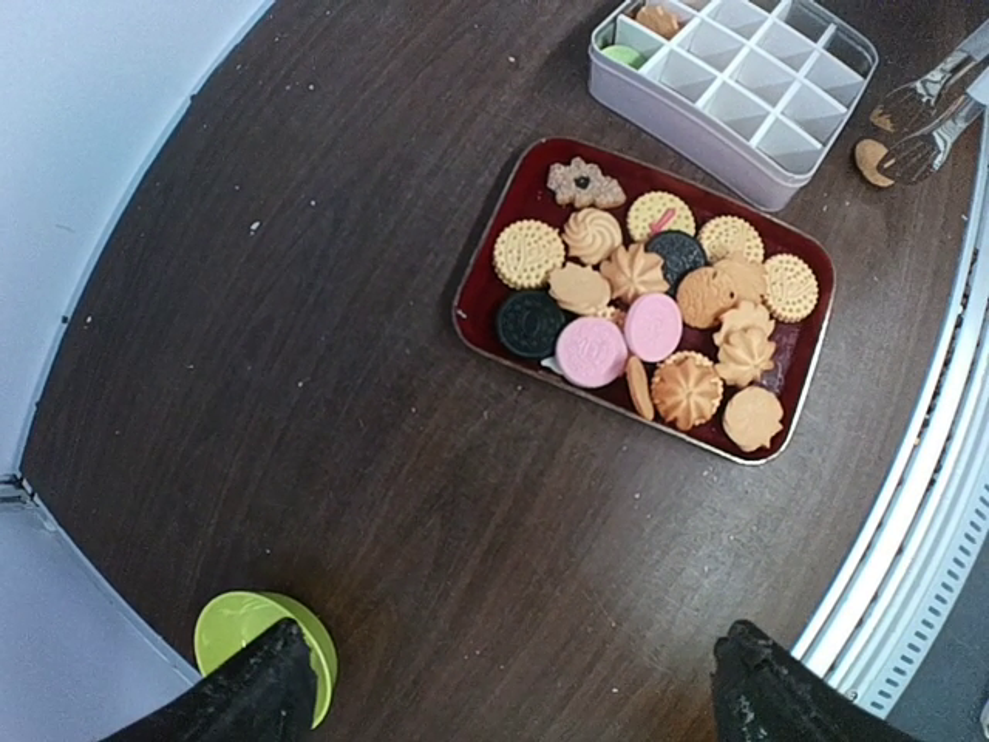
**Question:** Would rotating the camera to the left push the lime bowl at x=235, y=617 further from the centre of view?
**Answer:** no

**Question:** Should a person facing the camera turn left to look at the lime bowl at x=235, y=617?
**Answer:** no

